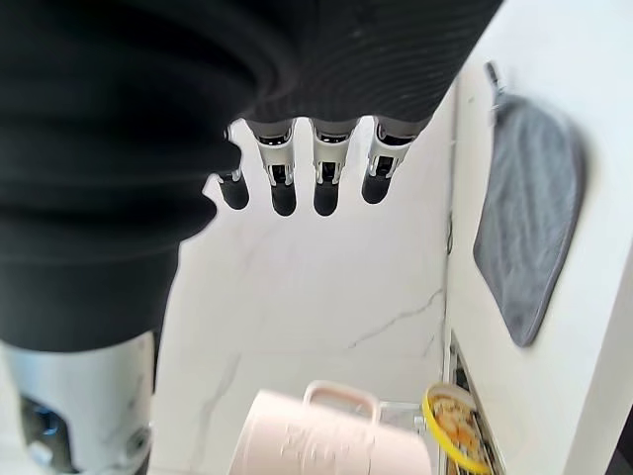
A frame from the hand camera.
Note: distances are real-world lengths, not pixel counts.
How far is the spot at column 538, row 407 away from the spot at column 286, row 123? -> 41.5 cm
How far is the spot at column 459, row 294 away from the spot at column 333, row 351? -> 43.2 cm
How far is the spot at column 252, row 243 away from the spot at column 542, row 195? -> 67.6 cm
Judging by depth only, is the spot at column 333, row 351 nearer to the viewer than the spot at column 542, row 195? -> No
What's the depth to the spot at column 252, row 243? -> 87.1 cm
Is the separation between the spot at column 459, row 294 and the camera under 52 cm? -> No
